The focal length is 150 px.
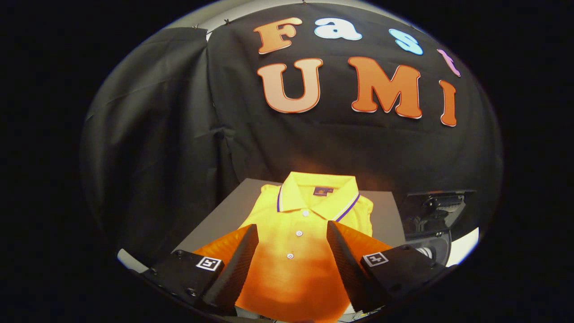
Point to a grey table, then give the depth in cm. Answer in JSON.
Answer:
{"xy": [224, 216], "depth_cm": 31.9}

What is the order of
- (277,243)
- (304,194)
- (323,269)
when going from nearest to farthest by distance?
(323,269) → (277,243) → (304,194)

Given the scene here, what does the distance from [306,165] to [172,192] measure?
794 millimetres

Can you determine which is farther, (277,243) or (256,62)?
(256,62)

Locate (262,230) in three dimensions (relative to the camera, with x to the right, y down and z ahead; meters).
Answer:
(-0.052, 0.134, 0.248)

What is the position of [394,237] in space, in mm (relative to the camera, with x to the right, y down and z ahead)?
(209, 162, 205)

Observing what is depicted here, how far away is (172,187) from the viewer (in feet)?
2.037

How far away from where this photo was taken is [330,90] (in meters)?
0.568

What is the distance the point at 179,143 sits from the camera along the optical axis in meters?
0.610

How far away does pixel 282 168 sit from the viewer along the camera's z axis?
88.9 centimetres

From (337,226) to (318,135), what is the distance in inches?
24.74

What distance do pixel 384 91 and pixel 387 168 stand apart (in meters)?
0.448

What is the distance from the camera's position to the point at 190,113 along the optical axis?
607mm

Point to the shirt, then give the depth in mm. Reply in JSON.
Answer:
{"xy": [296, 251], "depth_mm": 197}

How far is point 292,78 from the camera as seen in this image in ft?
1.930

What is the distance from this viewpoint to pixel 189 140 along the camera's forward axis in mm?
654

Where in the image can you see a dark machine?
[432, 220]

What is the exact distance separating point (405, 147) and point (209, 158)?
1.078 meters

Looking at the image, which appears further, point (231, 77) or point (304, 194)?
point (231, 77)

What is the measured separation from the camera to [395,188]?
693mm
